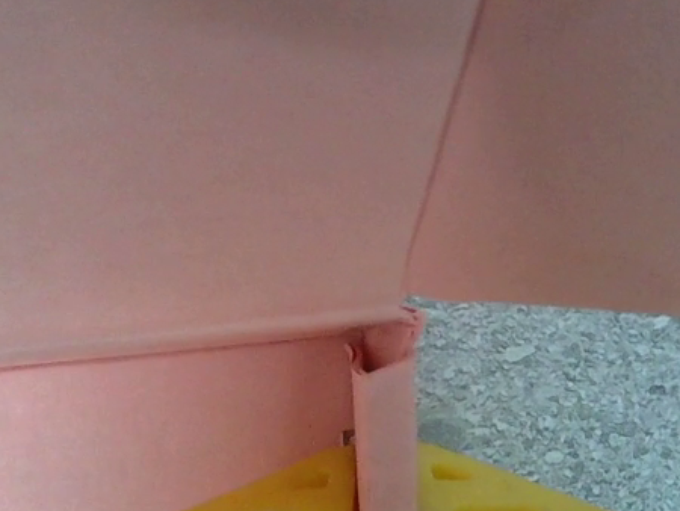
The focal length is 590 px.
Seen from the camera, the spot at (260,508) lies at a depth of 73 millimeters.
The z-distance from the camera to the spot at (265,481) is 81 millimeters.
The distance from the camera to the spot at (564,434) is 106 millimeters.
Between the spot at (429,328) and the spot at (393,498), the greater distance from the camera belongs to the spot at (429,328).
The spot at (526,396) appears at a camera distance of 106 millimeters.
